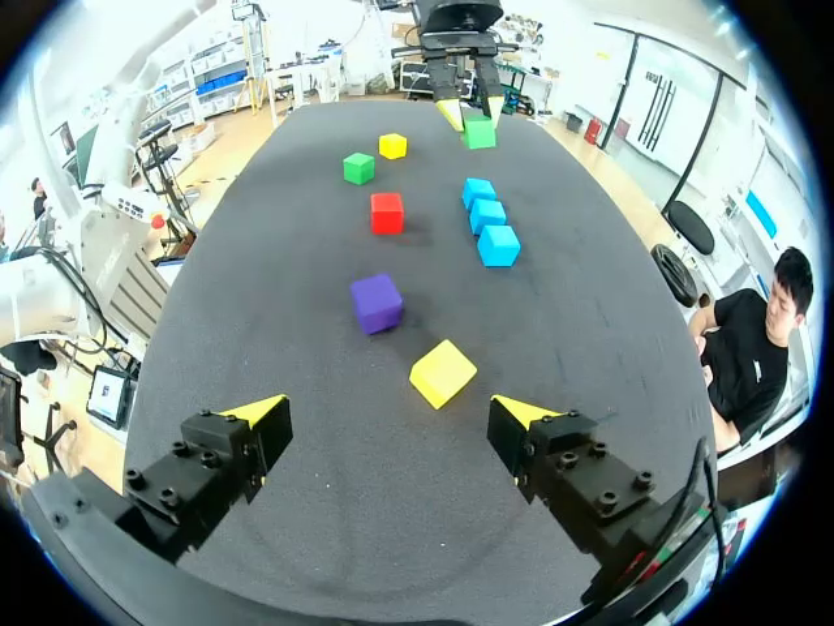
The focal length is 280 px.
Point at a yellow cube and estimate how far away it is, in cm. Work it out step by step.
Pixel: (445, 371)
Opposite edges: (423, 356), (458, 391)
Size in pixels = sqrt((458 - 423)^2 + (391 - 356)^2) = 49 px
Physical size ≈ 3.1 cm
Distance from the camera = focal length * physical size / size in pixels = 280 * 3.1 / 49 = 17.7 cm
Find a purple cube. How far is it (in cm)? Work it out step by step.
Pixel: (378, 300)
Opposite edges: (369, 278), (386, 327)
Size in pixels = sqrt((386 - 369)^2 + (327 - 278)^2) = 52 px
Physical size ≈ 3.8 cm
Distance from the camera = focal length * physical size / size in pixels = 280 * 3.8 / 52 = 20.5 cm
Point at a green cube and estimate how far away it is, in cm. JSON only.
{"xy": [357, 163], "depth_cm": 30.6}
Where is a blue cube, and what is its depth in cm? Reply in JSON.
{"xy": [499, 247], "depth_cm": 23.7}
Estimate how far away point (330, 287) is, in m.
0.23
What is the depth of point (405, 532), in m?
0.13
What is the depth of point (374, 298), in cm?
19.3
